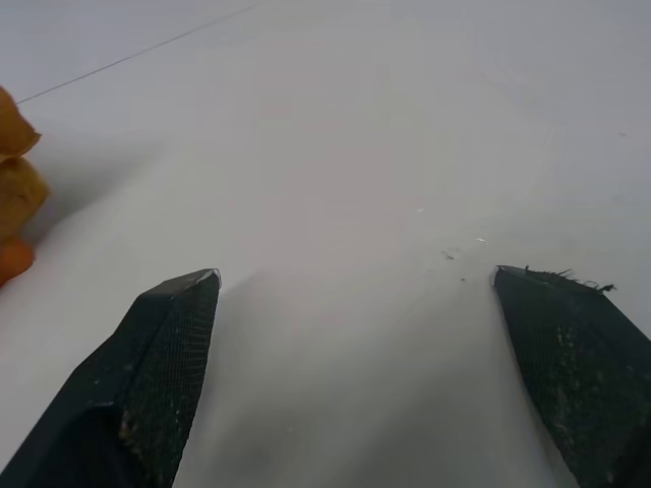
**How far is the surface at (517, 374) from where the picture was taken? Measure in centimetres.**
8.9 centimetres.

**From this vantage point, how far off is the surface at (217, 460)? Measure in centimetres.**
8.5 centimetres.

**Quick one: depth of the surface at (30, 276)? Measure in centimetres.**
13.1 centimetres.

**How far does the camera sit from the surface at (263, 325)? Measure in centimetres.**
10.5 centimetres.

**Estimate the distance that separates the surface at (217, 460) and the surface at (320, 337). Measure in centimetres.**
3.5 centimetres.

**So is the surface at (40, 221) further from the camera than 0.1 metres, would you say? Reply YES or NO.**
YES.

